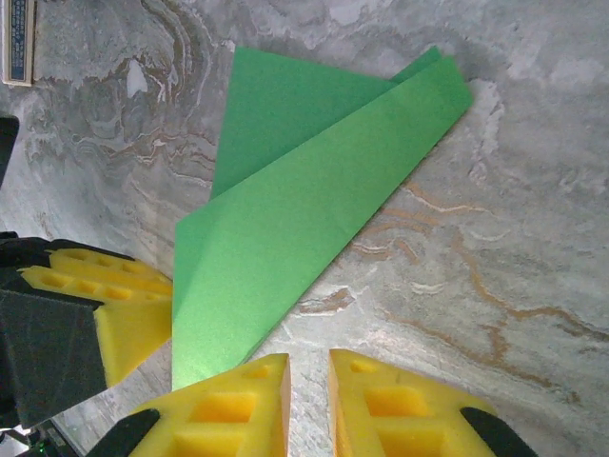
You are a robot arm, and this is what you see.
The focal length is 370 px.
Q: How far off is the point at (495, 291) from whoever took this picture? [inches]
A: Approximately 3.4 inches.
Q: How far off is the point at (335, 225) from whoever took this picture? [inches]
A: Approximately 4.4 inches.
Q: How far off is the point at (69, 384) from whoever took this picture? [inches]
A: Approximately 5.6 inches.
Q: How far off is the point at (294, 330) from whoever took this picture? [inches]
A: Approximately 5.3 inches.
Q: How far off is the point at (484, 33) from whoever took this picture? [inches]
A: Approximately 3.2 inches.
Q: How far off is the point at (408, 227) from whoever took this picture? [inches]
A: Approximately 3.9 inches.
